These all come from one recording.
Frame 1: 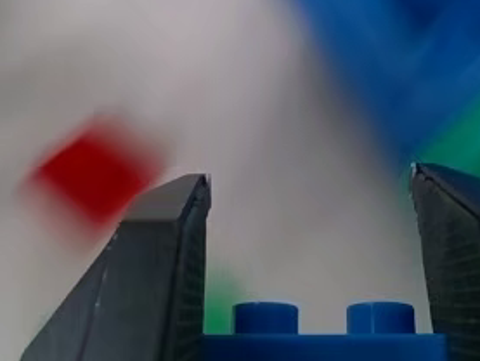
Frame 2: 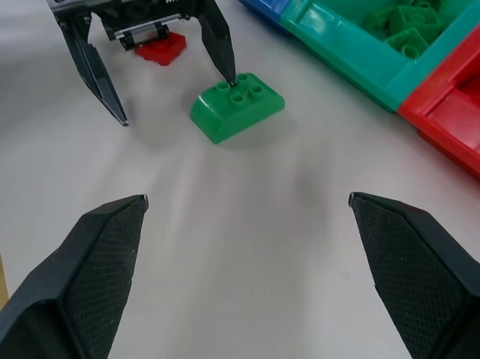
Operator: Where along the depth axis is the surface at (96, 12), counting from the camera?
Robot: About 190 mm
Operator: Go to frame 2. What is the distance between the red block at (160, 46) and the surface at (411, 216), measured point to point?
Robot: About 217 mm
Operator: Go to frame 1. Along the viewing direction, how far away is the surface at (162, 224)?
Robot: About 81 mm
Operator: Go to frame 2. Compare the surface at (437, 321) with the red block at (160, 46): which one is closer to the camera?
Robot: The surface at (437, 321)
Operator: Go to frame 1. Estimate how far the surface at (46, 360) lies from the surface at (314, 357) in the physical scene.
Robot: About 34 mm
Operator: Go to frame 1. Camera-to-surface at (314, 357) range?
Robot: About 87 mm
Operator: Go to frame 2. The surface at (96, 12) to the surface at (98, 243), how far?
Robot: About 185 mm
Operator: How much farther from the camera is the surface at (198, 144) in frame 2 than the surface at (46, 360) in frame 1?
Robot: 142 mm
